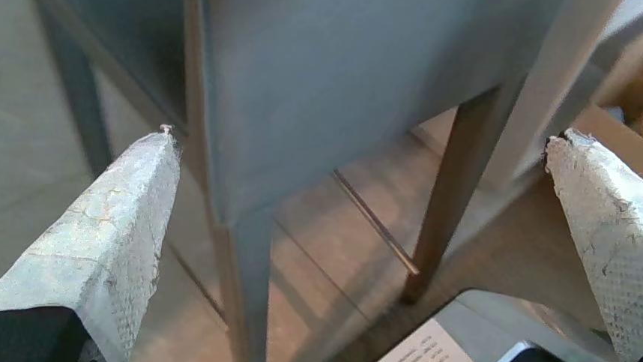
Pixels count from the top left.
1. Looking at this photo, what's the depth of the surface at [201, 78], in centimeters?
about 23.3 cm
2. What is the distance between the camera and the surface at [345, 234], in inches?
about 39.4 in
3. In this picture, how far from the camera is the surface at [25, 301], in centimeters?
about 7.5 cm
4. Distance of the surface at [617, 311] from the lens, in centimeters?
about 9.4 cm
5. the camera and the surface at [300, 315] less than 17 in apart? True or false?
false
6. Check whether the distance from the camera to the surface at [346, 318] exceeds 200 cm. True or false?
false
